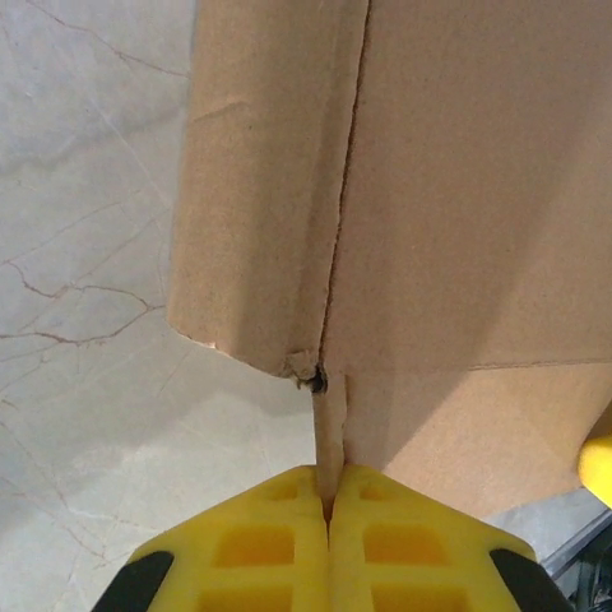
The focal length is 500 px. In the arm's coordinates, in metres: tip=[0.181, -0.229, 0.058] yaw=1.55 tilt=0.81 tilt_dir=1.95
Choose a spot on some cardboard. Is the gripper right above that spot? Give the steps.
Cardboard: at (431, 188)
Where the gripper would land: (208, 432)
Error right in the image ≈ 0.016 m
Error up in the image ≈ 0.056 m
Image right, in the arm's axes = (cos(yaw), sin(yaw)) = (cos(1.55), sin(1.55)) = (0.021, 1.000)
Image up, in the arm's axes = (-sin(yaw), cos(yaw)) = (-1.000, 0.021)
Move = error right × image right + error up × image up = 0.016 × (0.021, 1.000) + 0.056 × (-1.000, 0.021) = (-0.056, 0.017) m
Goal = tip + move = (0.181, -0.229) + (-0.056, 0.017) = (0.125, -0.212) m
Distance to move = √((-0.056)² + 0.017²) = 0.059 m
Lined up (within 0.02 m)? 0.059 ≥ 0.02, so no
